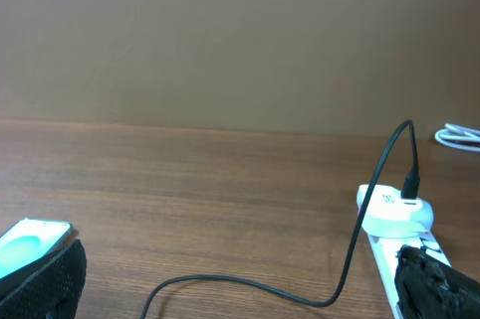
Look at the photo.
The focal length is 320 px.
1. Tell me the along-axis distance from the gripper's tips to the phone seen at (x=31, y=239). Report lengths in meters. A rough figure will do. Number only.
0.20
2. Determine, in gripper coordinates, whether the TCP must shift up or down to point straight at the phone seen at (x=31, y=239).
down
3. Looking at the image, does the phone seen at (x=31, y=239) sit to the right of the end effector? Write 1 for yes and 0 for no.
0
